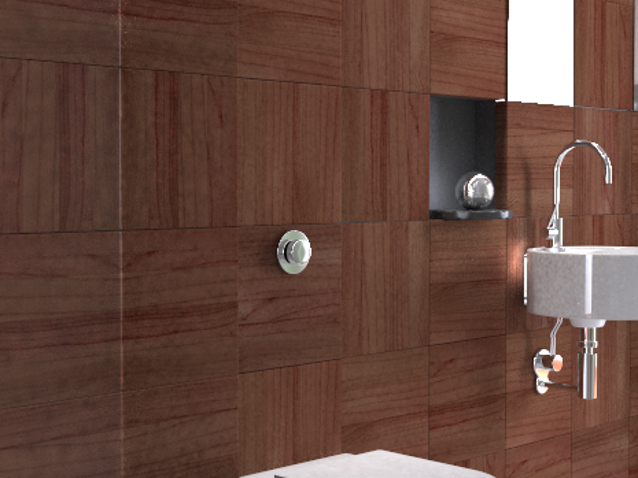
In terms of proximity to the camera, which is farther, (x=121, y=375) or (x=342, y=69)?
(x=121, y=375)

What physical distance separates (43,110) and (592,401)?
3.89 feet

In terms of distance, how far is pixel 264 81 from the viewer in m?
2.09

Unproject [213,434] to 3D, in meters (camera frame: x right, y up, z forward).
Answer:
(-0.19, -0.35, 2.22)

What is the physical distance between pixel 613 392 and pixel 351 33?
714 millimetres

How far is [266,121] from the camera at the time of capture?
2.09 metres

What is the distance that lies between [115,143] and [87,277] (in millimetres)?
266

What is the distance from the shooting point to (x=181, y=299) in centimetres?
227

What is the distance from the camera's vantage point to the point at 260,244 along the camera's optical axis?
211 centimetres

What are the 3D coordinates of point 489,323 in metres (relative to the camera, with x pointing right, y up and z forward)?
(0.25, -0.12, 1.75)

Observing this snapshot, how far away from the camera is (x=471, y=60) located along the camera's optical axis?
1760 millimetres

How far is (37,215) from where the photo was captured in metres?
2.28

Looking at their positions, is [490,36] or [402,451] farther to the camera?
[402,451]

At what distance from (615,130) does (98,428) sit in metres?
1.25

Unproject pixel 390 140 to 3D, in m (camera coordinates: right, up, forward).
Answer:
(0.11, 0.15, 1.88)

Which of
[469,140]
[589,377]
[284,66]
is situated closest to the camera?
[589,377]

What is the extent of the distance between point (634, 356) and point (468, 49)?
0.51 m

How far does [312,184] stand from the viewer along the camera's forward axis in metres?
2.01

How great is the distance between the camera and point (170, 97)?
2.28m

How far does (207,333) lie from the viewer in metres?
2.22

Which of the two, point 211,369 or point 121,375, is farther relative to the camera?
point 121,375

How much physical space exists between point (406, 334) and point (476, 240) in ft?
0.67

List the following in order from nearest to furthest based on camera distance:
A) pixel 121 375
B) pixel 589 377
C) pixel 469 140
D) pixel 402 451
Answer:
pixel 589 377 < pixel 469 140 < pixel 402 451 < pixel 121 375
